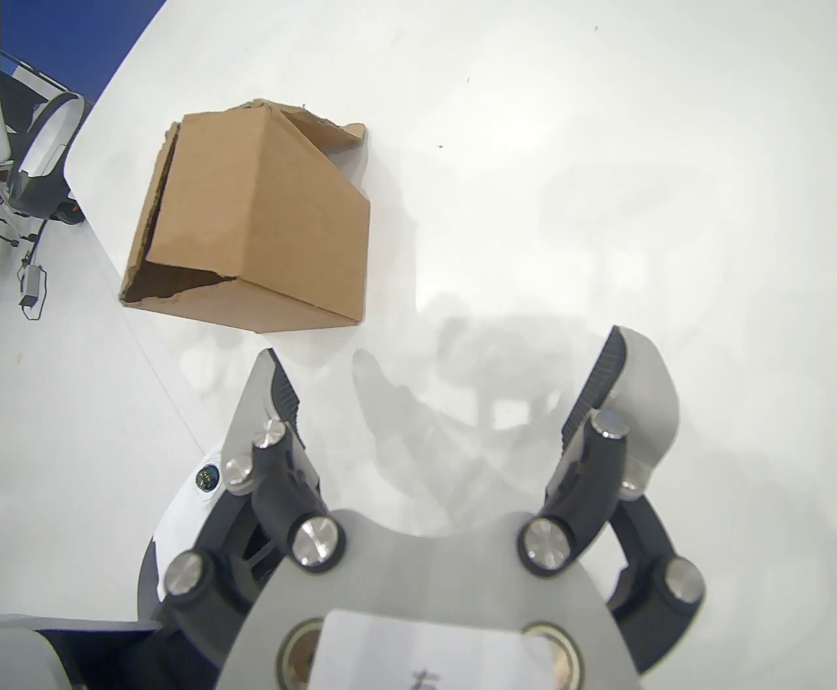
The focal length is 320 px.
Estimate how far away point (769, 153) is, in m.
0.135
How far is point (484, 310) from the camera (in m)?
0.163
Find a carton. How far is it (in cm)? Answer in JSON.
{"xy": [261, 215], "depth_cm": 11.9}
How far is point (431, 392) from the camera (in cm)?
16.5
